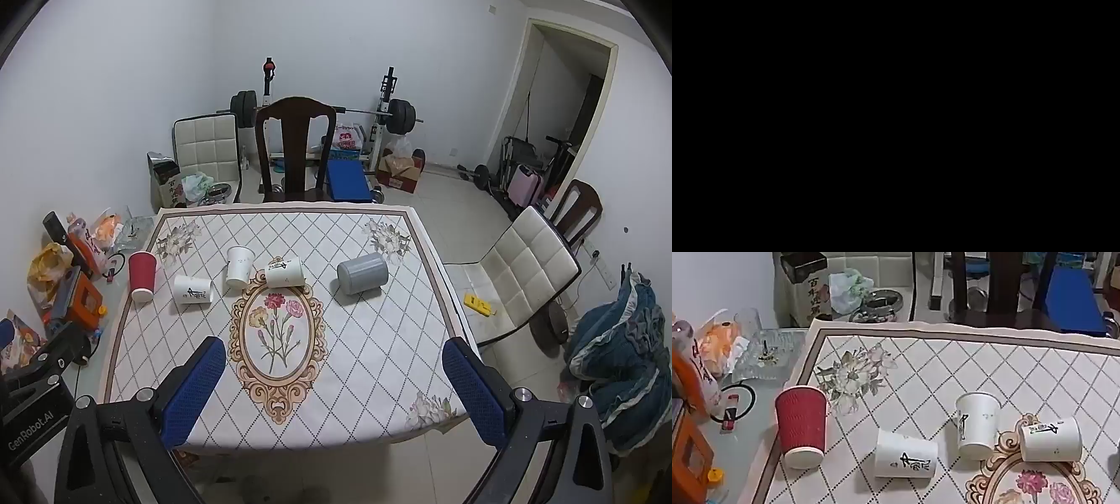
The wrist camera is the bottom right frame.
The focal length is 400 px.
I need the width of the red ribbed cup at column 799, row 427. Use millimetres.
78 mm
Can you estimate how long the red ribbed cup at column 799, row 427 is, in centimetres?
13.9 cm
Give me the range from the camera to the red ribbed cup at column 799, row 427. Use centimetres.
61.5 cm
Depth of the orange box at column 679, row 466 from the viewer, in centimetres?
54.0 cm
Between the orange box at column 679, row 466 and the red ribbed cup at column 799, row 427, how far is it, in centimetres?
20.2 cm
